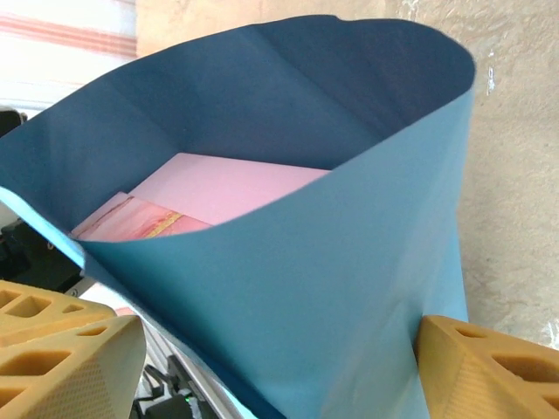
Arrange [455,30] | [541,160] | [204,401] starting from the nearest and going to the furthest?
[541,160], [455,30], [204,401]

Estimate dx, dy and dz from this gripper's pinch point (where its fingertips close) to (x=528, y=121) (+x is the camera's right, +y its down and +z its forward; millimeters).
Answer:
(111, -72, 57)

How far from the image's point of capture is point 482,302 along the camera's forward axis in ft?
0.57

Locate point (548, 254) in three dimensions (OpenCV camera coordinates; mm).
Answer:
(119, 21, 150)

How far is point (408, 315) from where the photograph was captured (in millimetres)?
93

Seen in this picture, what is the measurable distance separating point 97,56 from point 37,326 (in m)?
0.63

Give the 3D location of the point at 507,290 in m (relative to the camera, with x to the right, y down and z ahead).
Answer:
(0.110, 0.040, 0.163)

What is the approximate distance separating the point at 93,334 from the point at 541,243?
0.577 ft

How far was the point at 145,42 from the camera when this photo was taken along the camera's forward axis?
538 millimetres

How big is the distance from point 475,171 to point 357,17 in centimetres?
12.4

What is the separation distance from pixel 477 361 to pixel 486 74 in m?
0.15

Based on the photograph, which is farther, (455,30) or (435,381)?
(455,30)

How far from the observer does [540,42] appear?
0.14 meters

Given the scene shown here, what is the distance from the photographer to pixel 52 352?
0.07 meters

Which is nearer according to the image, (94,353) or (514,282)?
(94,353)

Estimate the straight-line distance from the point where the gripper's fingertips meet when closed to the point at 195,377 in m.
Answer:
0.47

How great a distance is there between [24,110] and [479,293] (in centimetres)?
65.7

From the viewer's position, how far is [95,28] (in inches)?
22.51

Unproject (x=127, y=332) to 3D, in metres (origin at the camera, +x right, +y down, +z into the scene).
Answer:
(-0.037, 0.031, 0.085)

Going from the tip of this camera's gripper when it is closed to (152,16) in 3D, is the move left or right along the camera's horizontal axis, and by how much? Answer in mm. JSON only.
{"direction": "left", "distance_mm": 185}

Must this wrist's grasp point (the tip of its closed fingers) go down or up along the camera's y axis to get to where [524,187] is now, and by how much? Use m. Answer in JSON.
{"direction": "up", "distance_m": 0.043}

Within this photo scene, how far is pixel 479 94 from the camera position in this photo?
165 millimetres

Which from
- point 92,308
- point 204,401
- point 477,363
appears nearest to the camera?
point 477,363

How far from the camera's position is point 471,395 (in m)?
0.07

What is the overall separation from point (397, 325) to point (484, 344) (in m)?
0.02

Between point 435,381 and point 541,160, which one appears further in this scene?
point 541,160

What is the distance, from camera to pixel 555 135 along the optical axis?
14.4 centimetres
